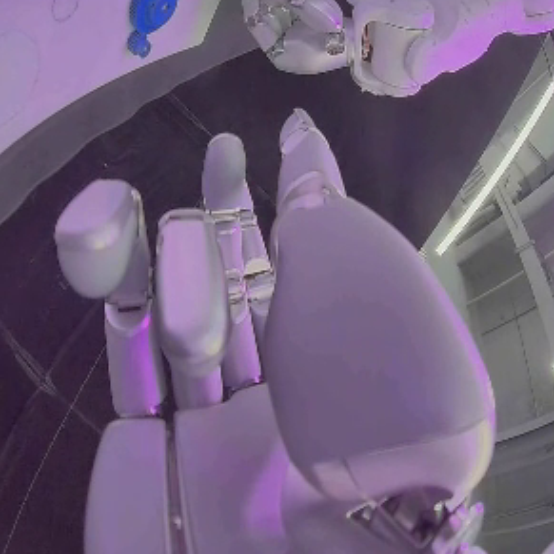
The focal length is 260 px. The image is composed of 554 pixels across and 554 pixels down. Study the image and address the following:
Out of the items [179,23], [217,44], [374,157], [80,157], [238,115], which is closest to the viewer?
[179,23]

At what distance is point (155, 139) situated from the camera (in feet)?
2.269

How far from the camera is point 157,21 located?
189mm

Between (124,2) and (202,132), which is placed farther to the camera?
(202,132)

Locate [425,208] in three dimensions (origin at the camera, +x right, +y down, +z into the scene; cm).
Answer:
(77.2, -27.0, 116.7)

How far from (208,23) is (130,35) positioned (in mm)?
171

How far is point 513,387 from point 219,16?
2945 mm

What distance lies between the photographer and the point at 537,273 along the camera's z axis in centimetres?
149.2

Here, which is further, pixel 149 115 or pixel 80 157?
pixel 149 115

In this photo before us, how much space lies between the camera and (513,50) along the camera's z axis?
72.7cm

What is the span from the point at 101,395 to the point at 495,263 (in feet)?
10.815

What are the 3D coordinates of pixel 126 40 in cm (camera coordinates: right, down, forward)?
(-16.3, -18.4, 19.2)

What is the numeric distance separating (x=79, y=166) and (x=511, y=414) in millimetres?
3063

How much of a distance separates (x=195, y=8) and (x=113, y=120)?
0.525 feet

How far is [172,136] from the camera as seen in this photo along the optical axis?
2.387 feet

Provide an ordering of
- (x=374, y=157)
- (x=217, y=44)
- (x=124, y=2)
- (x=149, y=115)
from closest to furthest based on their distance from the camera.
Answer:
(x=124, y=2)
(x=217, y=44)
(x=149, y=115)
(x=374, y=157)

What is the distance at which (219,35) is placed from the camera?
368 millimetres

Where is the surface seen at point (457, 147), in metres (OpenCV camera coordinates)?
(0.905, -0.498, 1.003)

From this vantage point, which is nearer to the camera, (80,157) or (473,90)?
(80,157)

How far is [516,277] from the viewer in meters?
1.960

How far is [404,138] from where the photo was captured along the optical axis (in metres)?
1.011

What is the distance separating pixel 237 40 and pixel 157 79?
0.797ft

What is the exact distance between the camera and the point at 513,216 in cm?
189.7
